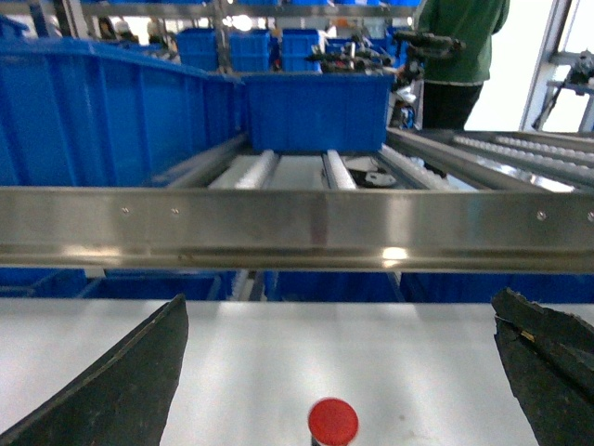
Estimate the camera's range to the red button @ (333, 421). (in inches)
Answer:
About 11.3 in
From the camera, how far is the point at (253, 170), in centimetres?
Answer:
About 63.8 cm
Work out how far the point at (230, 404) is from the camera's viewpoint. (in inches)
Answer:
About 15.0 in
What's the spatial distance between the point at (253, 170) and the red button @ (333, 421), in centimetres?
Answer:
About 44.3 cm
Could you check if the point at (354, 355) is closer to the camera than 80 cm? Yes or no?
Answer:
Yes
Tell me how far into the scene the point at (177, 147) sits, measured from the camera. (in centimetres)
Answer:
About 66.5 cm
